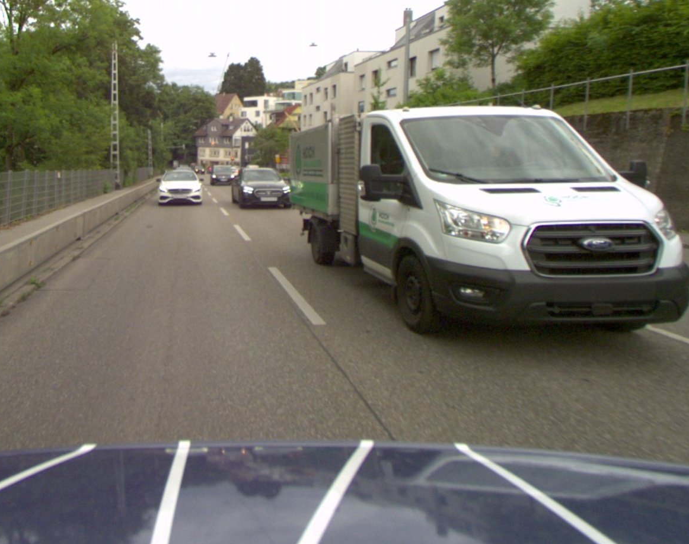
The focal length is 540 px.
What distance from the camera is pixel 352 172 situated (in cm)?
683

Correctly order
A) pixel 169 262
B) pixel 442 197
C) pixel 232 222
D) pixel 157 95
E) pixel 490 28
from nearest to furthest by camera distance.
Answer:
pixel 442 197 → pixel 169 262 → pixel 232 222 → pixel 490 28 → pixel 157 95

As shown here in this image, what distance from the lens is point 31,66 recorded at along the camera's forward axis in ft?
54.4

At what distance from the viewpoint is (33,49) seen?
18581mm

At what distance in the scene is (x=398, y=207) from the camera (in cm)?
581

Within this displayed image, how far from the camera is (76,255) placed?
29.7 ft

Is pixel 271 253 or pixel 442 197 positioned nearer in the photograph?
pixel 442 197

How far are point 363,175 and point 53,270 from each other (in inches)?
196

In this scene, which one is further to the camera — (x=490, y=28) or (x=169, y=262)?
(x=490, y=28)

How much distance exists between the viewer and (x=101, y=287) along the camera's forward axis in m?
7.17

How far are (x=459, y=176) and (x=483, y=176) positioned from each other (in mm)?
354

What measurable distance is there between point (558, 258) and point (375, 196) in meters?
1.75

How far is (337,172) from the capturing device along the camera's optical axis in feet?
24.0

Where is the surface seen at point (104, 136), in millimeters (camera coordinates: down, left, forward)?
(-6778, 12328, 25425)

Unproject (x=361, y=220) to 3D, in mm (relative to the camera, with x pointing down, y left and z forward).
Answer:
(-589, -143, 6465)

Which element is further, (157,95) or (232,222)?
(157,95)

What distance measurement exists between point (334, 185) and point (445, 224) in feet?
4.50

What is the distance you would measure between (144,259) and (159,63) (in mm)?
33864

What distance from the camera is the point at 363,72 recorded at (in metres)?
50.6

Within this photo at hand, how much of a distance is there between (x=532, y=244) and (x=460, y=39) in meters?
25.7

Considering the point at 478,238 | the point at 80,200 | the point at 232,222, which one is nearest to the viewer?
the point at 478,238

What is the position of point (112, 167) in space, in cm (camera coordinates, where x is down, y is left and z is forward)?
(-578, 1340, 2903)

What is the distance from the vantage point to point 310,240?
9349mm
